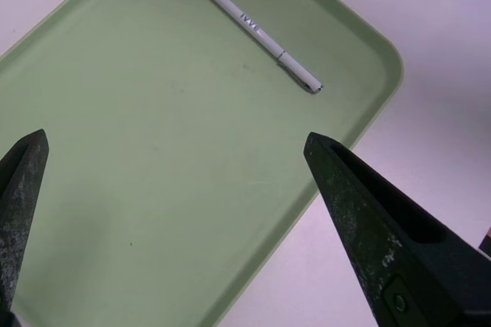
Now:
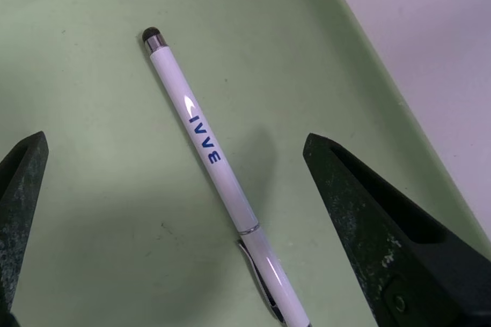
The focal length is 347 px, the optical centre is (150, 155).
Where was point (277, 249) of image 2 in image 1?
[293, 64]
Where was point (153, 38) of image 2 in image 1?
out of view
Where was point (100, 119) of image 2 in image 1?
[198, 32]
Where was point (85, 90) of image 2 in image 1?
[186, 22]
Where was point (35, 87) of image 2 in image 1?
[164, 27]
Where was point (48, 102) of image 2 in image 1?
[172, 31]
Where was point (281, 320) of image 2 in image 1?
[307, 90]
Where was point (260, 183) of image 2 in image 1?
[275, 40]
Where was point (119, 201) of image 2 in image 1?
[220, 63]
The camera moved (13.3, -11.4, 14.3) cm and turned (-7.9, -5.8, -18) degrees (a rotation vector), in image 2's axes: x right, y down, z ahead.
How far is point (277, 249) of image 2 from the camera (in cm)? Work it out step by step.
Same point in image 1: (293, 64)
Lens distortion: small
Corrected for the turn = (293, 64) rotated by (7.9, 5.8, 18) degrees = (374, 65)
Parallax in y = 65 − 249 = -184 px
Pixels from centre = 65 − 155 = -90 px
Depth = (focal length × move down − pixels from centre × move ahead) / parallax = (347 × (-11.4) − (-90) × 14.3) / (-184) = (-3955.8 − (-1287)) / (-184) = -2668.8 / (-184) = 14.5 cm
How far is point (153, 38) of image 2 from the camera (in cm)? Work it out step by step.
Same point in image 1: out of view, so can't triangulate
Estimated depth ≈ 14.0 cm
